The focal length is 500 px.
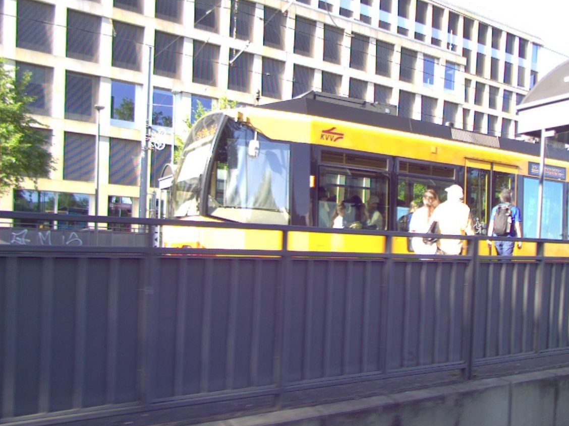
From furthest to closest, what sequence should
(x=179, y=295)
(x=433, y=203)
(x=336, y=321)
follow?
(x=433, y=203) > (x=336, y=321) > (x=179, y=295)

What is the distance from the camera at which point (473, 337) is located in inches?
129

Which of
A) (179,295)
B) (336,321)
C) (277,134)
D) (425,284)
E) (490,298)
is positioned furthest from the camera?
(277,134)

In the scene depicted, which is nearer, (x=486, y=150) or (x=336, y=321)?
(x=336, y=321)

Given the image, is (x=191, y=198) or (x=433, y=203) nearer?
(x=433, y=203)

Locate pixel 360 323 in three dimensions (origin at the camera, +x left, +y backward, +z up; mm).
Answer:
(-442, -2828, -617)

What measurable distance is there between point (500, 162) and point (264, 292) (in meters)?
9.07

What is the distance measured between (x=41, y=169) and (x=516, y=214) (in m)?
25.6

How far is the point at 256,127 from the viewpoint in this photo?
781cm

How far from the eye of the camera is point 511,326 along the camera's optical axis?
3503 millimetres

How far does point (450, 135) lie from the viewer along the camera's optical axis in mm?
9884

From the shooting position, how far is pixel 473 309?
3.29 meters

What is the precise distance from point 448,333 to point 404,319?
394mm

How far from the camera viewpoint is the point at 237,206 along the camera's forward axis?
7.72 meters

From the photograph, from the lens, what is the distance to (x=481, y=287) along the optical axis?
332 cm

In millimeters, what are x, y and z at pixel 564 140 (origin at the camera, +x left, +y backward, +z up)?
(-3881, -6770, 969)

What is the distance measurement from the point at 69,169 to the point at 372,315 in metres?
33.5

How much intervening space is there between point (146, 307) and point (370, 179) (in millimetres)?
9908

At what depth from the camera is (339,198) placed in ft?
33.8

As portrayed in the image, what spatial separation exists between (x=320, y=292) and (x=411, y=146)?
694 cm

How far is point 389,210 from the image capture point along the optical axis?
875cm

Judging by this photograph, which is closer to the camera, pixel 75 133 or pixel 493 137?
pixel 493 137

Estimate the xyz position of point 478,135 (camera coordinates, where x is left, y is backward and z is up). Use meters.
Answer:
(-4.07, -10.32, 1.55)
